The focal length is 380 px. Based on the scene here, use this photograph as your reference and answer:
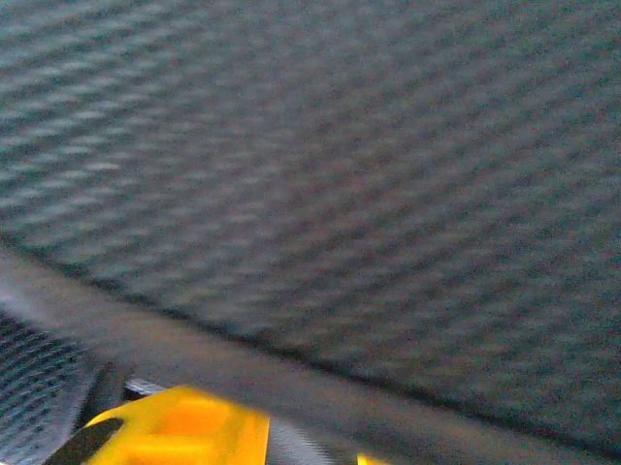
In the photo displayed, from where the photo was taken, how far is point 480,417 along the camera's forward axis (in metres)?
0.07

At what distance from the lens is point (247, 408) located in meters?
0.07

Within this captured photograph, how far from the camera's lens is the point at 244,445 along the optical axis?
0.07 metres

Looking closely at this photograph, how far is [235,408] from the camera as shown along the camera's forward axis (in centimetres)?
6.7

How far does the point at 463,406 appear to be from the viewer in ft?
0.22
